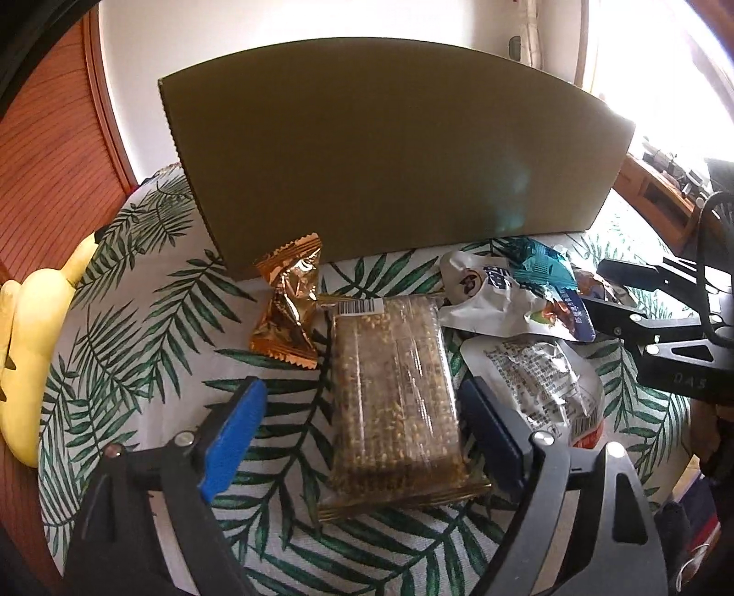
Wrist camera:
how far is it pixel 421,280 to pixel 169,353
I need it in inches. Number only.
5.8

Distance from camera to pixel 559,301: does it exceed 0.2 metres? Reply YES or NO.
NO.

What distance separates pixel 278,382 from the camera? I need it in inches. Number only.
4.7

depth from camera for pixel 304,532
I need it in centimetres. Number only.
8.0

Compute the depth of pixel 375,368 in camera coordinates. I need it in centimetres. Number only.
10.3

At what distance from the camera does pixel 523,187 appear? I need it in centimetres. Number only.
14.6

